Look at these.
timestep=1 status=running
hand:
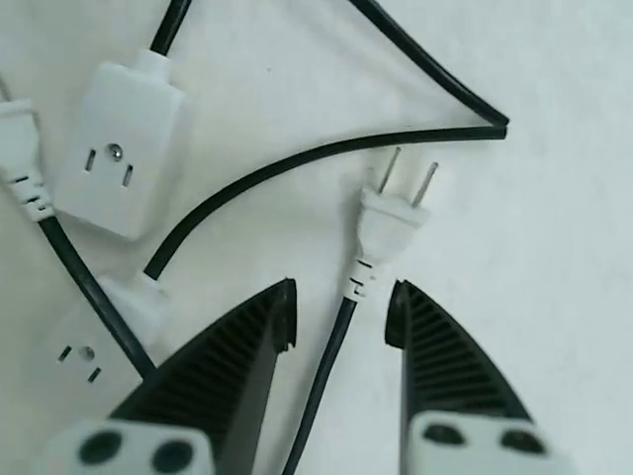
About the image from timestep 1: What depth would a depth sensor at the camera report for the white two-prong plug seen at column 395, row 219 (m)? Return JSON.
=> {"estimate_m": 0.155}
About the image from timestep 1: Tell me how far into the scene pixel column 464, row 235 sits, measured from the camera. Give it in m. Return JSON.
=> {"estimate_m": 0.157}
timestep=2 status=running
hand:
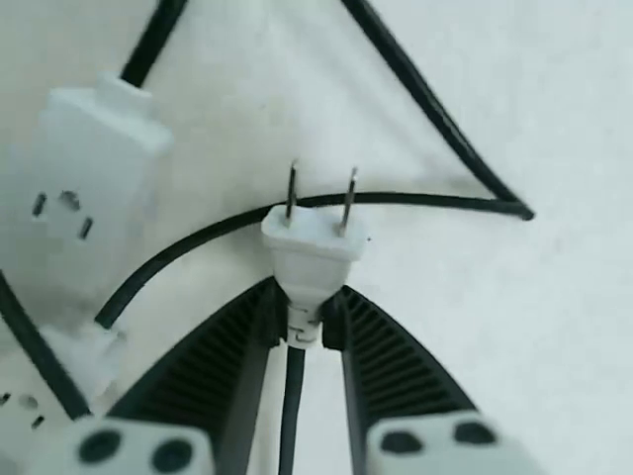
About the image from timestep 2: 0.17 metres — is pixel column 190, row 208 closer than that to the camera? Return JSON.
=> {"estimate": true}
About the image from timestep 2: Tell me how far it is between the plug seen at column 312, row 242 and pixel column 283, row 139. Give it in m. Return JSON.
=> {"estimate_m": 0.032}
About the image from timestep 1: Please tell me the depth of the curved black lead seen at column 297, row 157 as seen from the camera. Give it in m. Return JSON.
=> {"estimate_m": 0.151}
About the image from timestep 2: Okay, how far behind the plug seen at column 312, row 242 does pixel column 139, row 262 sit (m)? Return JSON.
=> {"estimate_m": 0.025}
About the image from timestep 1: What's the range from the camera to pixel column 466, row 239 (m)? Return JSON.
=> {"estimate_m": 0.157}
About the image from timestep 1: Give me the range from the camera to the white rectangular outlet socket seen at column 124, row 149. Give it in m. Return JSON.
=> {"estimate_m": 0.140}
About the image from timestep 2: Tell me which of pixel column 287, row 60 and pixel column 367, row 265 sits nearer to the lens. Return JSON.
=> {"estimate": "pixel column 287, row 60"}
